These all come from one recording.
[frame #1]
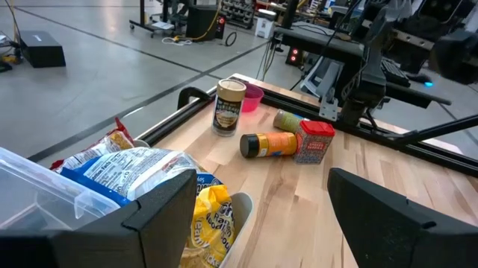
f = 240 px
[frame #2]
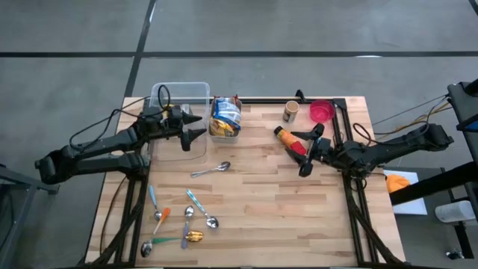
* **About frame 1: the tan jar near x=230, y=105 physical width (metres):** 0.05
